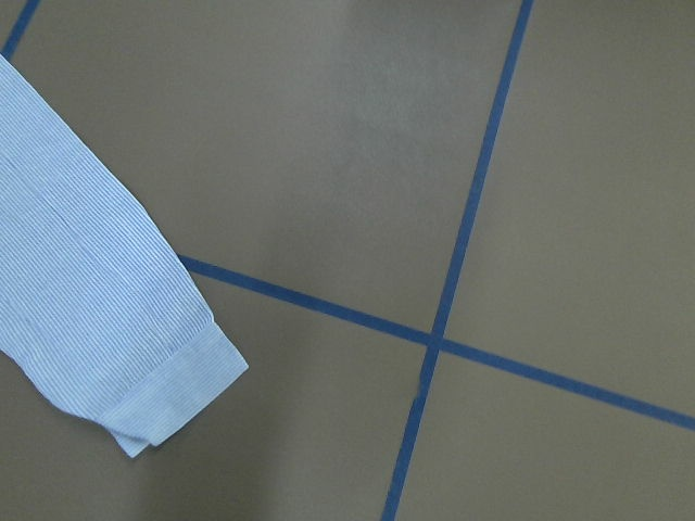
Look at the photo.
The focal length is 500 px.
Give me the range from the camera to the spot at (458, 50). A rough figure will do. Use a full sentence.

The spot at (458, 50) has a depth from the camera of 44 centimeters.

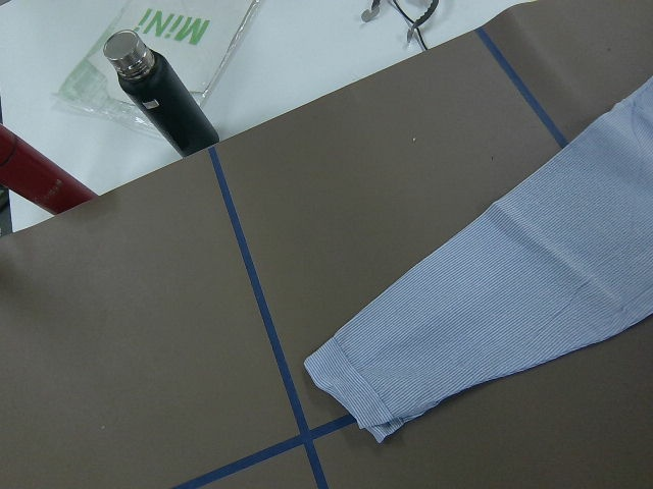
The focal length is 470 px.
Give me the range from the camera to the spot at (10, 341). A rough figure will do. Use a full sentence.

The spot at (10, 341) has a depth from the camera of 60 centimeters.

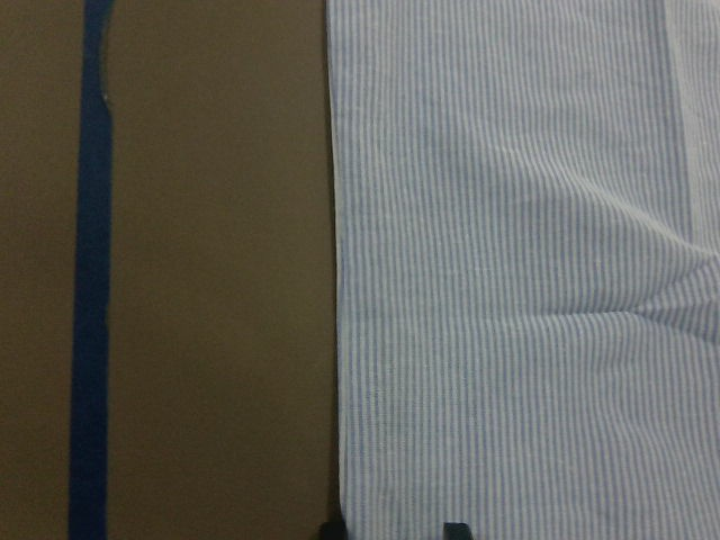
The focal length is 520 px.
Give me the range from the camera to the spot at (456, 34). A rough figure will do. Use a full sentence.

The spot at (456, 34) has a depth from the camera of 20 centimeters.

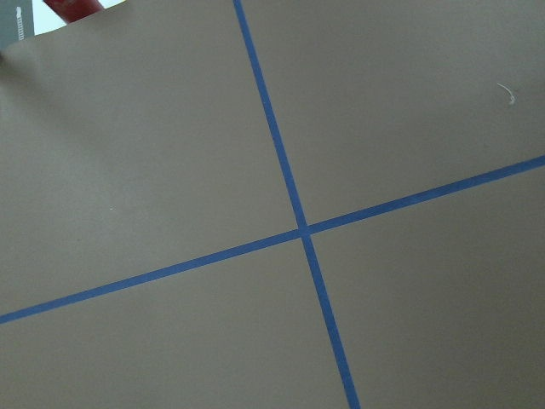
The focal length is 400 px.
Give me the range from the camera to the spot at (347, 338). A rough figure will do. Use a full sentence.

The spot at (347, 338) has a depth from the camera of 39 centimeters.

